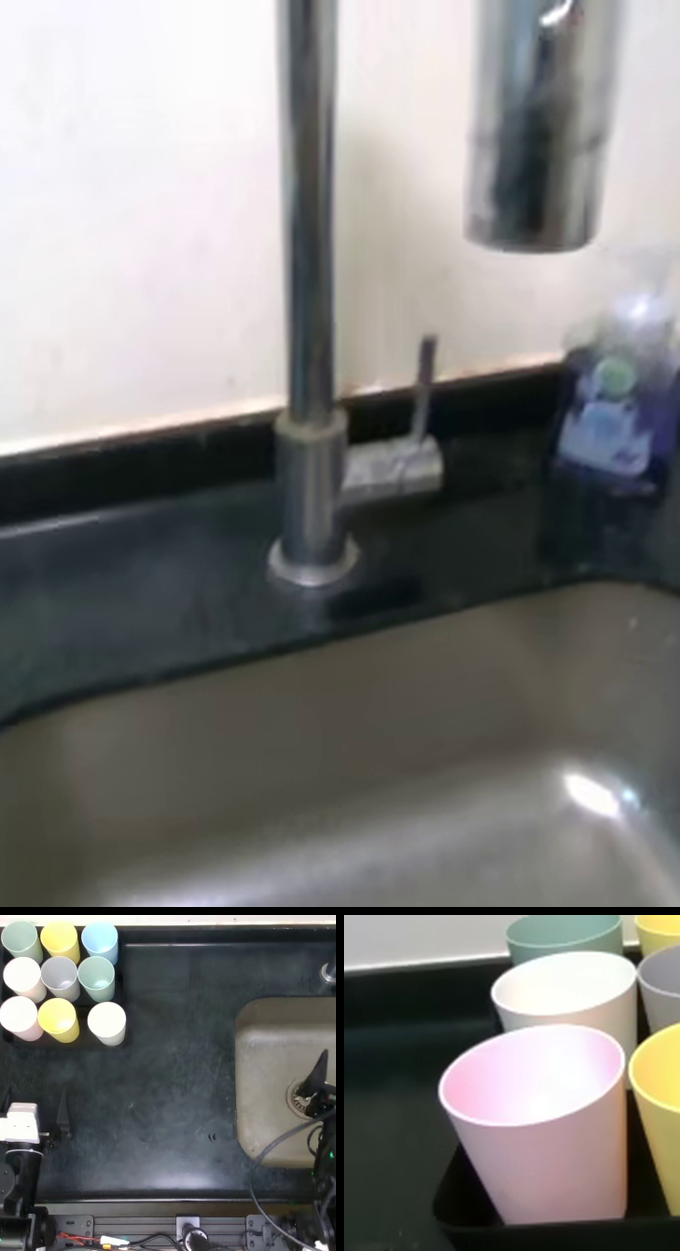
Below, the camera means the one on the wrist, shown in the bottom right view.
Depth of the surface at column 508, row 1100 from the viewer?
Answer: 30.0 cm
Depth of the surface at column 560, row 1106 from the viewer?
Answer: 30.6 cm
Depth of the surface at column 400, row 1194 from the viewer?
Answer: 37.8 cm
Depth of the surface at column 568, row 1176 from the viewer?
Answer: 26.5 cm
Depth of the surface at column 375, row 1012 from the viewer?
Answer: 55.6 cm
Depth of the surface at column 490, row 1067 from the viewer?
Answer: 29.8 cm
